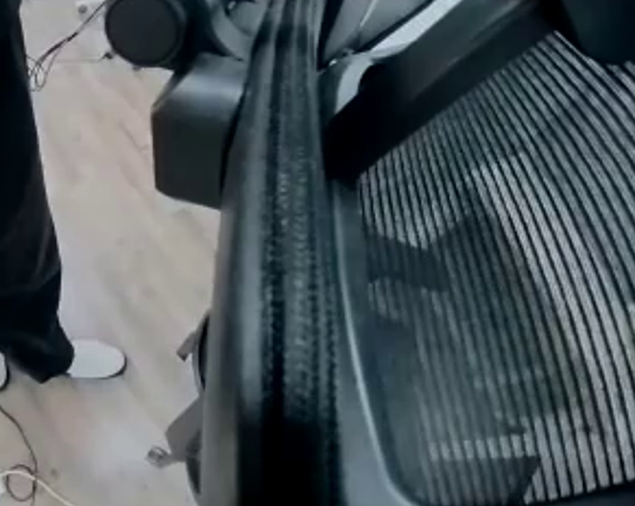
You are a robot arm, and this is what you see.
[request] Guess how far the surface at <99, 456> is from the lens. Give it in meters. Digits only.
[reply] 0.698
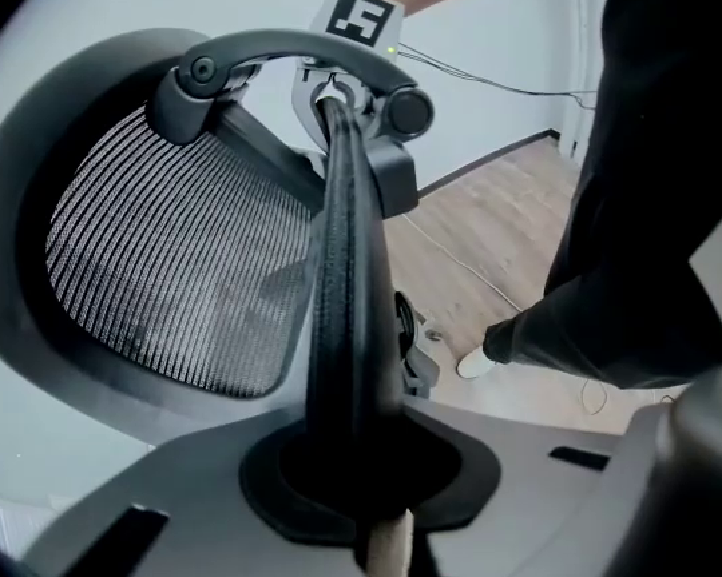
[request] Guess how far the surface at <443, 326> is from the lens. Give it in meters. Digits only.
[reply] 1.026
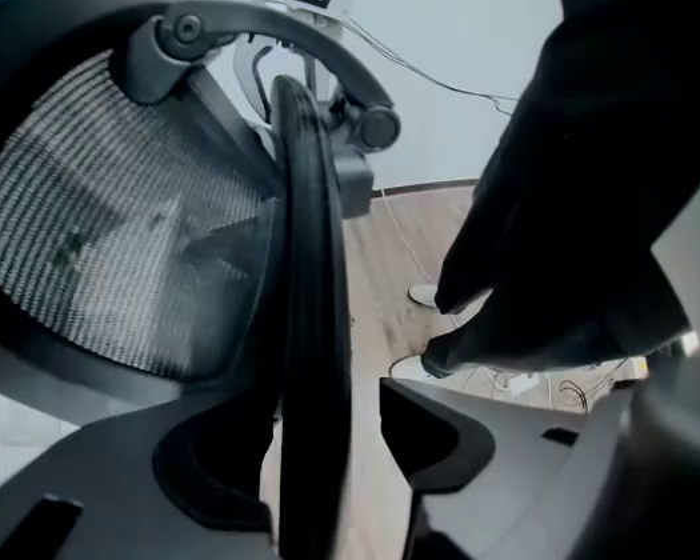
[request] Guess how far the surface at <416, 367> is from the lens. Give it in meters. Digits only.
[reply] 0.949
